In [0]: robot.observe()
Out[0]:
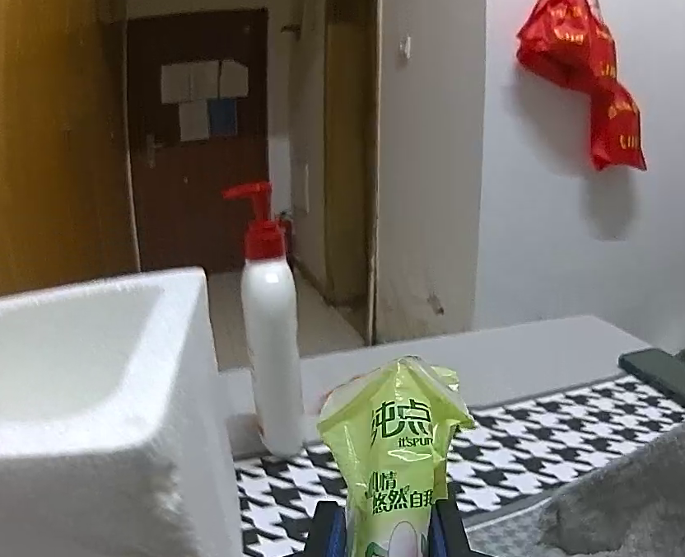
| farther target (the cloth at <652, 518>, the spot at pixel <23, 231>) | the spot at pixel <23, 231> |
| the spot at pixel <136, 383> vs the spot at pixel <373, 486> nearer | the spot at pixel <373, 486> |
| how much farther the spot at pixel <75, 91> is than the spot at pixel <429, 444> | 175.2cm |
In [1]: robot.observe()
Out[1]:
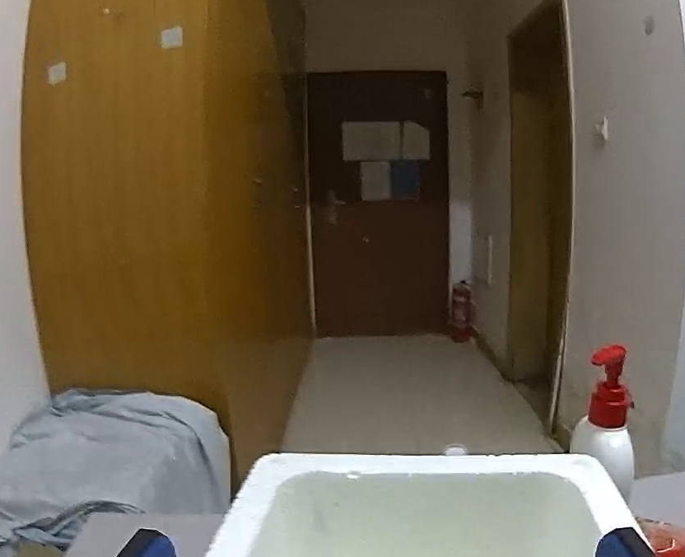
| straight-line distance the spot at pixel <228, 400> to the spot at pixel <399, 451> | 96.8cm |
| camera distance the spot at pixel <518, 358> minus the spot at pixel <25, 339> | 151.6cm |
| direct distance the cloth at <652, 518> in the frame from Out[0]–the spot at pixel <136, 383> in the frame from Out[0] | 18.9cm |
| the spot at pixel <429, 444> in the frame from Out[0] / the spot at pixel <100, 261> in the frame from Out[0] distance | 251.3cm |
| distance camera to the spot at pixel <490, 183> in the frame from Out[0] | 138.4cm |
